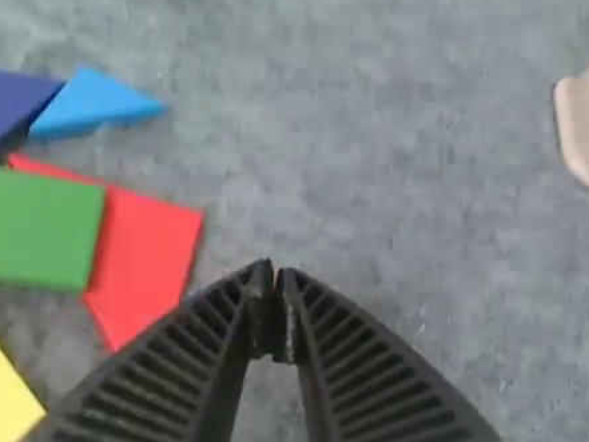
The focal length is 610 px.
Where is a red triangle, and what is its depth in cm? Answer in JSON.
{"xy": [148, 237], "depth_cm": 20.9}
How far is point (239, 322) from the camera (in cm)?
10.8
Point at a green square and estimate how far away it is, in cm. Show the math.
Position in the image: (35, 230)
Edge pixels: (23, 283), (44, 176)
Span in pixels = √((44 − 23)² + (283 − 176)²) = 109 px
Physical span ≈ 3.5 cm
Distance from the camera = focal length × physical span ÷ span in pixels = 610 × 3.5 ÷ 109 = 19.6 cm
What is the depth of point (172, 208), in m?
0.22
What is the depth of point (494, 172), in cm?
28.1
